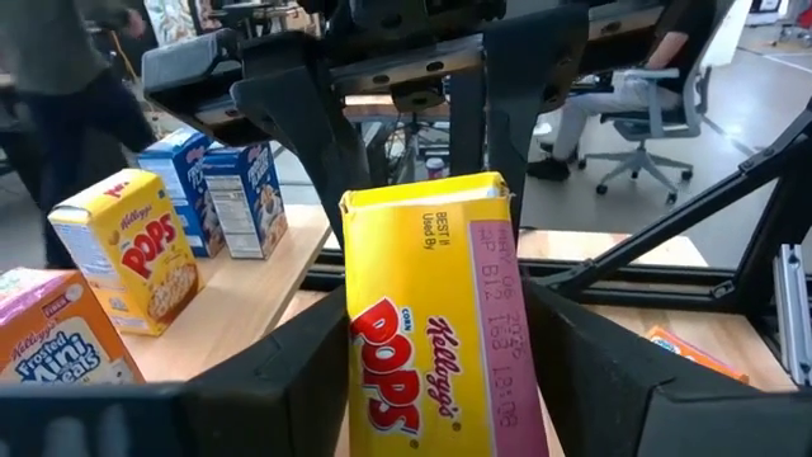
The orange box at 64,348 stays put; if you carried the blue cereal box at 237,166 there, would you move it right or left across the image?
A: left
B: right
A
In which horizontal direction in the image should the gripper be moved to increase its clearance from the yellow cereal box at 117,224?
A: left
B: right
B
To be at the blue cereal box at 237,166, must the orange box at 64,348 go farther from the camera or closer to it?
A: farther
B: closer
A
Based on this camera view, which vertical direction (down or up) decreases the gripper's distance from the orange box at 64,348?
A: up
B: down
B
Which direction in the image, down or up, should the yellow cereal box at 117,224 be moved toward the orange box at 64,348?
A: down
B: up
A
